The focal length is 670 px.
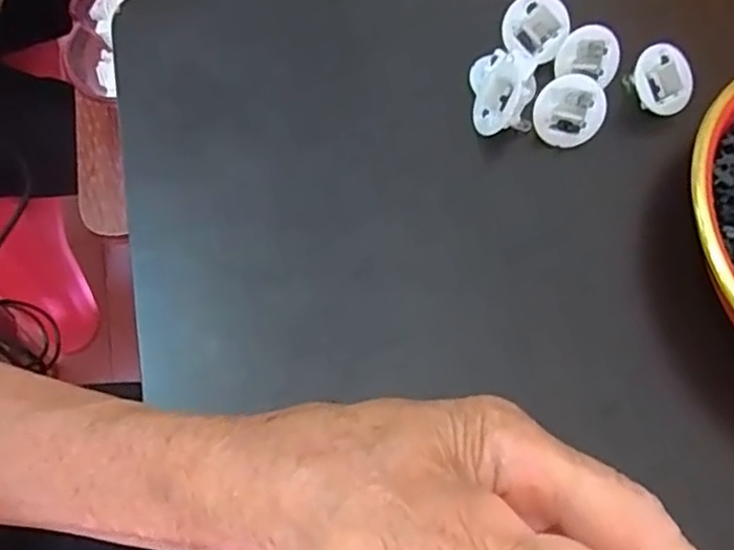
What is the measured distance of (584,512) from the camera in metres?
0.175

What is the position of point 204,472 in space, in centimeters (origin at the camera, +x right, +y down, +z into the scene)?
(-4.3, 5.2, 17.5)

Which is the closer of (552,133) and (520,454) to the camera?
(520,454)

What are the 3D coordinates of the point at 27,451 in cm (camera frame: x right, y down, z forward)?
(-10.3, 5.4, 20.3)

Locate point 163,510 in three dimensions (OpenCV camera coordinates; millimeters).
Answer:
(-57, 66, 186)

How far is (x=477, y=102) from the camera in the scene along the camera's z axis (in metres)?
0.323

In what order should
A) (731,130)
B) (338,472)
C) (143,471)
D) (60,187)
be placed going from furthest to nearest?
(60,187), (731,130), (143,471), (338,472)

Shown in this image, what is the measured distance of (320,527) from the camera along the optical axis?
0.160m

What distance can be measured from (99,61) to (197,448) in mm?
469

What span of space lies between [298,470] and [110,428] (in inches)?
2.51

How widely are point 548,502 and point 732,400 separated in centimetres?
20.7

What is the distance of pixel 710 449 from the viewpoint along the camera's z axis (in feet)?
1.114

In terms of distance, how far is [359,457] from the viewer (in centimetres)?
16.8

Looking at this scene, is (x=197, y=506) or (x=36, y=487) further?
(x=36, y=487)

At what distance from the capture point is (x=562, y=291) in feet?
1.618

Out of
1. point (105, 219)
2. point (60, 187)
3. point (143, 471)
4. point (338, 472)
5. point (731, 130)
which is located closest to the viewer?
point (338, 472)

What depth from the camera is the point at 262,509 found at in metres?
0.166

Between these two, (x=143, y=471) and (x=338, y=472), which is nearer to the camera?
(x=338, y=472)

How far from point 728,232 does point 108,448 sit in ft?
0.824

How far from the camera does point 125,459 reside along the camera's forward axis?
0.629ft

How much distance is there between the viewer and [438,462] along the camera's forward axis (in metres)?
0.170

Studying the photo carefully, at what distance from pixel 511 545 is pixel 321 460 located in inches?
1.95

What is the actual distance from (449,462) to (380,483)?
0.067 ft
